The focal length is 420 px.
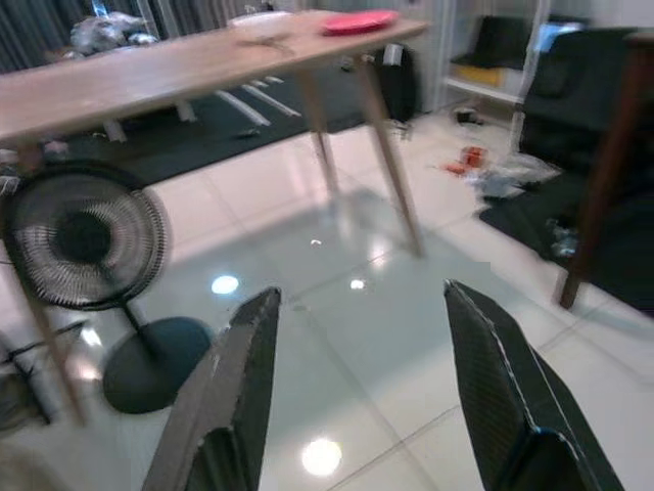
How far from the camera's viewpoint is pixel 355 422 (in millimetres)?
880

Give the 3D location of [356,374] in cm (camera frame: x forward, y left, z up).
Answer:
(97.2, -5.7, -30.9)

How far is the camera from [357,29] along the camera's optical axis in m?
0.906

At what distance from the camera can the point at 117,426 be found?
92.8 centimetres

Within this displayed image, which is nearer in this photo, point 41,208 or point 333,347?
point 41,208

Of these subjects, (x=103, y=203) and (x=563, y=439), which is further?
(x=103, y=203)

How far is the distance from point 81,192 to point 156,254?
0.614 ft

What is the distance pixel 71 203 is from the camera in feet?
2.666

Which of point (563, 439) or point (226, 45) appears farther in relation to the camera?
point (226, 45)

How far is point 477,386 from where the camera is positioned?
86mm

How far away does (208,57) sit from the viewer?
916mm

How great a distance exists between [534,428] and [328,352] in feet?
3.279

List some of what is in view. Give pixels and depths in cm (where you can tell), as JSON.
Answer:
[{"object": "white dish", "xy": [258, 18]}, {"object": "long pale wooden bench", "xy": [154, 77]}, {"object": "flat red plate", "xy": [358, 20], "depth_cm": 95.7}]

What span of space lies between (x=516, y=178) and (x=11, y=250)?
1540mm

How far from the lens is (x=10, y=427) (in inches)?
37.74

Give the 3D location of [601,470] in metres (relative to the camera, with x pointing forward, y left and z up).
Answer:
(0.062, -0.040, -0.034)

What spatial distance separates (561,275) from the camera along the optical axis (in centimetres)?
115.6

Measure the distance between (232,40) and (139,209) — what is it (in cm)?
49.8
